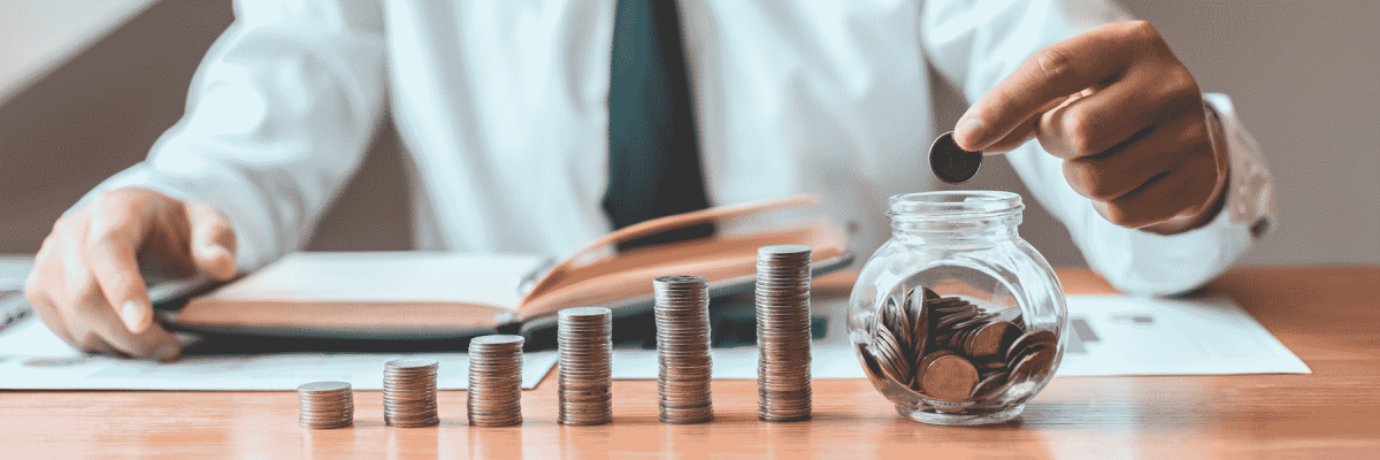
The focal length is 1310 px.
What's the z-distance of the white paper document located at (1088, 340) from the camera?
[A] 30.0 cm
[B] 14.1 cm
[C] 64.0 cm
C
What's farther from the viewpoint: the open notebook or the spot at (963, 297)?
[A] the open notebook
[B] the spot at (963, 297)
A
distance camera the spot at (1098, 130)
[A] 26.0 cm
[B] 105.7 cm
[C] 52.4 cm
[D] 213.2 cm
C
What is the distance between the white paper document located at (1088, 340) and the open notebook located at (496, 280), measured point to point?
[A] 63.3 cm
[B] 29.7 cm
B
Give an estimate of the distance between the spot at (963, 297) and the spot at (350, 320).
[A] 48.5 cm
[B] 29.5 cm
B
